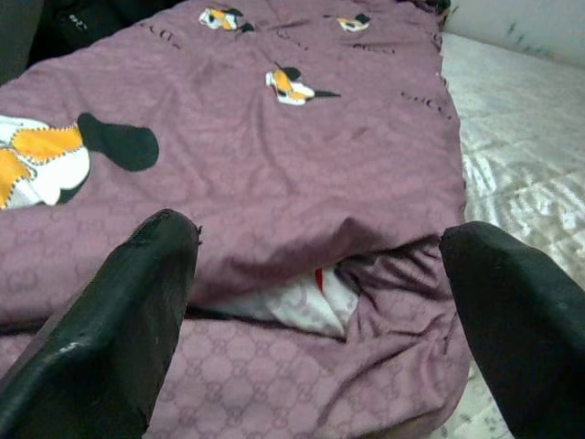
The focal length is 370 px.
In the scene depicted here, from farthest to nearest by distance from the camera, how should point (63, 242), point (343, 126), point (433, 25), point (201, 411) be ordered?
point (433, 25) → point (343, 126) → point (63, 242) → point (201, 411)

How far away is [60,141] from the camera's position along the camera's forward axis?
39.7 cm

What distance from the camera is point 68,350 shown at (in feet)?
0.171

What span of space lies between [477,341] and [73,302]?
3.29 inches

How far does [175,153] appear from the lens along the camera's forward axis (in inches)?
16.64

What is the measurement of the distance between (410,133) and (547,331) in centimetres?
53.1

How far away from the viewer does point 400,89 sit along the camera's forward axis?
680 millimetres

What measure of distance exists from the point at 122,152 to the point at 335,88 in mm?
380

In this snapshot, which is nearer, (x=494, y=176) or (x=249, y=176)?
(x=249, y=176)

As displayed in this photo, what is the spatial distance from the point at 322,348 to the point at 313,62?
2.003 ft

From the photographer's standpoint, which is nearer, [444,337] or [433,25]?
[444,337]

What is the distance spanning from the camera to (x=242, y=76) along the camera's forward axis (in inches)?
23.82

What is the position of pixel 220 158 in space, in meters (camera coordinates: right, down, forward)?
(-0.081, -0.066, 0.429)

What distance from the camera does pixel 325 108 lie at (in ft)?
1.883

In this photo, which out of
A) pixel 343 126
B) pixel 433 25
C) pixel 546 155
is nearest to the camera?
pixel 343 126

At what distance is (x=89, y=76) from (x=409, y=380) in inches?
21.59

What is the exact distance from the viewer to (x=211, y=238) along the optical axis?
0.249 meters

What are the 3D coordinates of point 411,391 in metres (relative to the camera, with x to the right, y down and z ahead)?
(0.072, 0.105, 0.224)

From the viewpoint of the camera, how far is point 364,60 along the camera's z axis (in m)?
0.764

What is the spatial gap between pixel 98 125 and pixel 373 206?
0.330m

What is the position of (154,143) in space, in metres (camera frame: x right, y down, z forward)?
(-0.158, -0.084, 0.430)

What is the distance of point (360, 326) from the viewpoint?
0.902 ft

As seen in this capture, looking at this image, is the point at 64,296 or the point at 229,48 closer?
the point at 64,296
